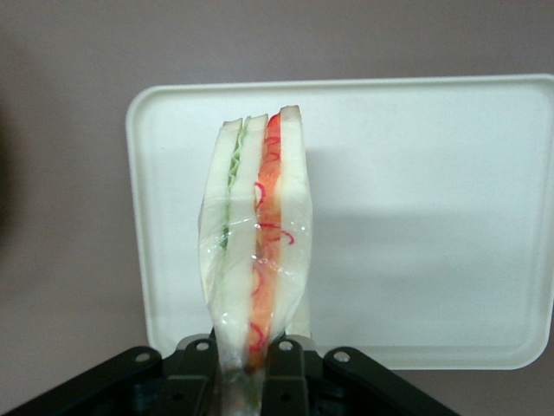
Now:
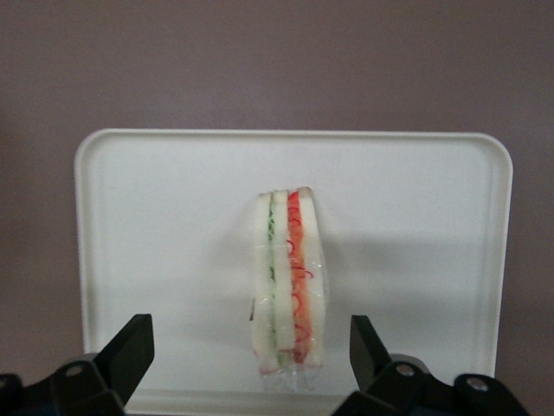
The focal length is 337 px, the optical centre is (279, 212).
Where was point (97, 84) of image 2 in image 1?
[142, 40]
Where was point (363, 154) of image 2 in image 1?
[419, 103]
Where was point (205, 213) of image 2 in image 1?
hidden
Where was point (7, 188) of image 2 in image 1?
[59, 153]
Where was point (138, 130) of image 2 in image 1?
[187, 87]
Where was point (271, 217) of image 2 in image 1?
moved
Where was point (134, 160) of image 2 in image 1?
[184, 119]
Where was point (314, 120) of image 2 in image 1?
[368, 69]
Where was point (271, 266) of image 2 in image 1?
moved
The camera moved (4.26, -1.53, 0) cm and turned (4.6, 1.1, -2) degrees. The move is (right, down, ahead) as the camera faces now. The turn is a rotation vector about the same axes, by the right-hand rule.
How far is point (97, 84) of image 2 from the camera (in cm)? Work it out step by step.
Match in image 1: (142, 40)
Lens distortion: small
Corrected for the turn = (142, 40) rotated by (-4.6, -1.1, 2) degrees = (145, 67)
Parallax in x = 145 − 97 = 48 px
Pixels from centre = 145 − 279 = -134 px
Depth = (focal length × move right − pixels from centre × move ahead) / parallax = (337 × 4.26 − (-134) × 0) / 48 = (1435.62 − 0) / 48 = 1435.62 / 48 = 29.9 cm
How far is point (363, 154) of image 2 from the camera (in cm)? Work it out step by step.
Match in image 1: (419, 103)
Lens distortion: small
Corrected for the turn = (419, 103) rotated by (-4.6, -1.1, 2) degrees = (412, 138)
Parallax in x = 412 − 363 = 49 px
Pixels from centre = 412 − 279 = 133 px
Depth = (focal length × move right − pixels from centre × move ahead) / parallax = (337 × 4.26 − 133 × 0) / 49 = (1435.62 − 0) / 49 = 1435.62 / 49 = 29.3 cm
